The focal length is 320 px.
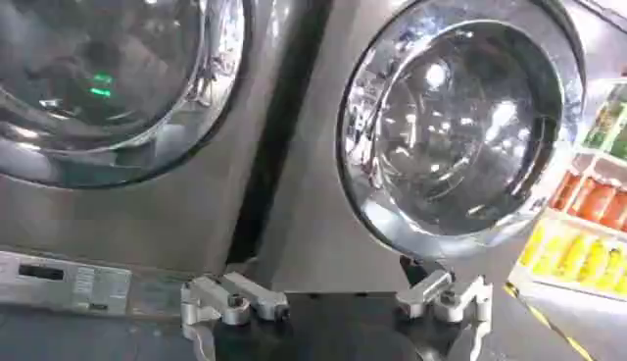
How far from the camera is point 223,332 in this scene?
0.416 ft

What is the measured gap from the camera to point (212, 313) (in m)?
0.139

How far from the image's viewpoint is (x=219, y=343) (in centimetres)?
12.1

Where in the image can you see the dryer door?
(108, 89)

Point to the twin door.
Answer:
(460, 118)
